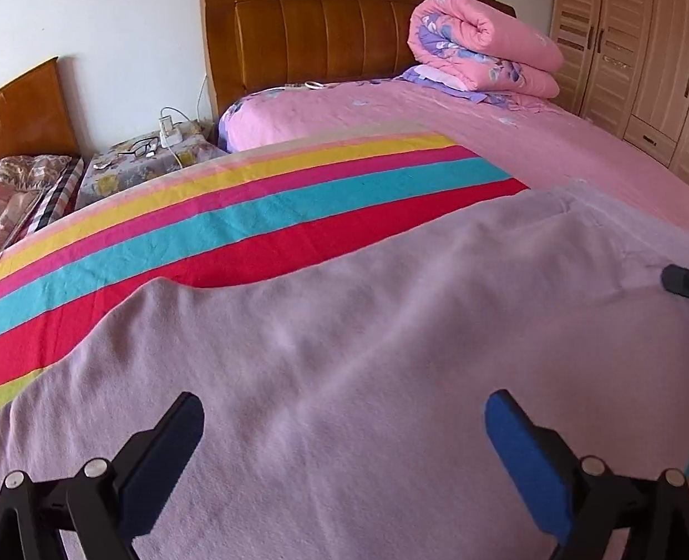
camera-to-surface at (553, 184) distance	0.620 metres
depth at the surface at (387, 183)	0.362 metres
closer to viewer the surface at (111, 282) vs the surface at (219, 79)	the surface at (111, 282)
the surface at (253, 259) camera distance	0.268 metres
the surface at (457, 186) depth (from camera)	0.366 metres
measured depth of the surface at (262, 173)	0.376 metres
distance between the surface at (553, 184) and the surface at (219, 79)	1.181 metres
